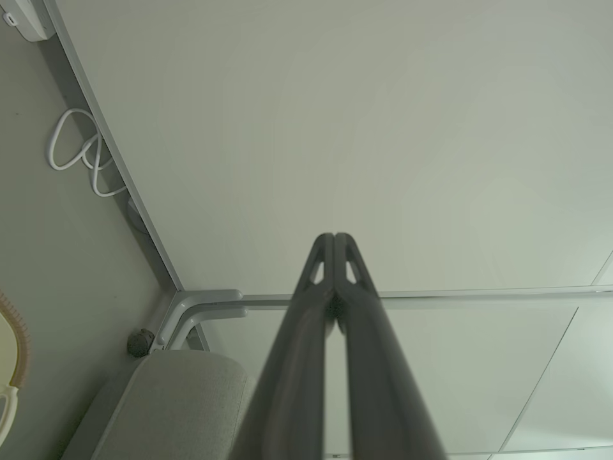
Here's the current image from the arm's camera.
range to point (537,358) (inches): 38.6
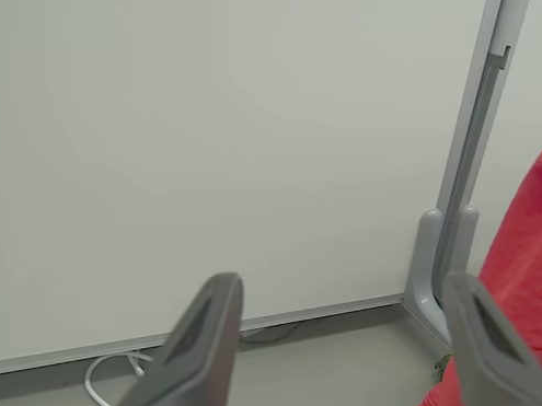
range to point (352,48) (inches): 27.2
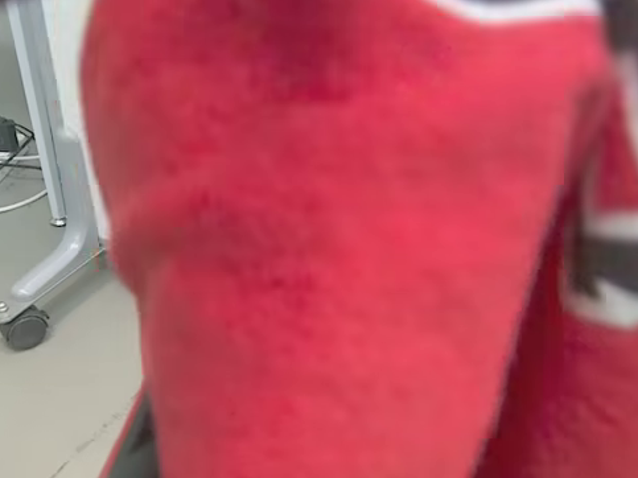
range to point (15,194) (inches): 45.4
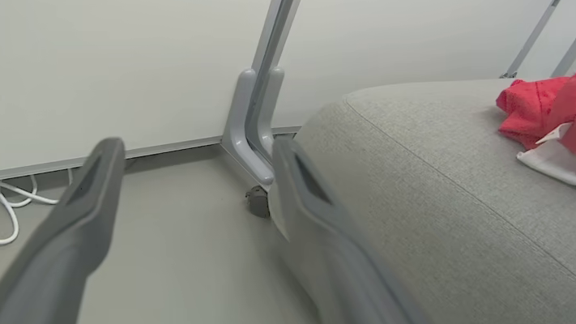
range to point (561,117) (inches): 17.8
